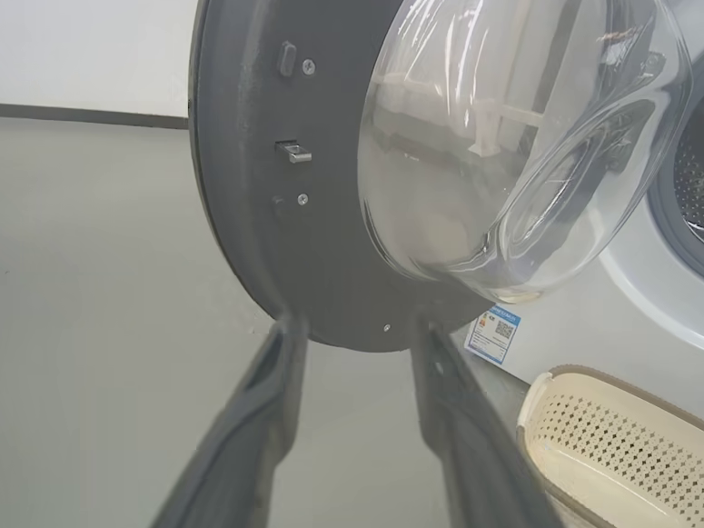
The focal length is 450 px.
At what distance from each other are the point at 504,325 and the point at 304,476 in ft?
1.228

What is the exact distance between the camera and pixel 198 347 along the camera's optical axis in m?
0.687

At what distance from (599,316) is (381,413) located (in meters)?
0.331

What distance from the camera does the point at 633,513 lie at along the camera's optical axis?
0.541 m

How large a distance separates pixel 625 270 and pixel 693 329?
105 mm

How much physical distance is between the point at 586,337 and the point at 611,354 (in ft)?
0.128

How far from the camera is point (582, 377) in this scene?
0.558 metres

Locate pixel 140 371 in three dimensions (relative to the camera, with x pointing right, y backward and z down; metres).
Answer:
(-0.298, -0.642, 0.151)

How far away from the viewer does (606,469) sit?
1.903 feet

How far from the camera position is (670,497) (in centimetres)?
56.0

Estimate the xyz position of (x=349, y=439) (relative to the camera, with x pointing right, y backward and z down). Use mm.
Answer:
(-3, -591, 228)

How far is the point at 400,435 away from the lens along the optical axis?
0.603m

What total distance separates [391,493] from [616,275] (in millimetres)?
394

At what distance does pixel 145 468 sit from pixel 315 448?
200 mm

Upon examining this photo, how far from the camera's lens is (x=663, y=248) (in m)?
0.530

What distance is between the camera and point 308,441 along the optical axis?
1.911ft

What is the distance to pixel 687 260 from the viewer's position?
524mm

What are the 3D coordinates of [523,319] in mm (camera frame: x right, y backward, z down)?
(263, -677, 85)
